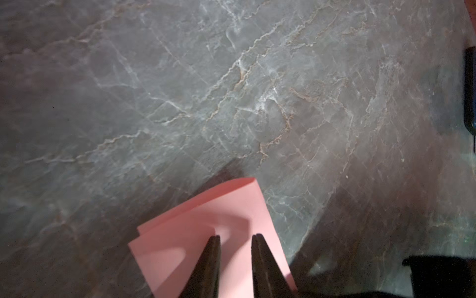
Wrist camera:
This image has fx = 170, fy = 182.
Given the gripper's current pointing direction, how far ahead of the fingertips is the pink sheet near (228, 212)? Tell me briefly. 0.6 cm in the pointing direction.
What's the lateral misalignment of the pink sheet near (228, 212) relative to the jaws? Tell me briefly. Maybe 0.4 cm left.
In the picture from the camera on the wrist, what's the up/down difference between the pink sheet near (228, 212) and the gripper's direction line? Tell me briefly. Just 1.5 cm up.
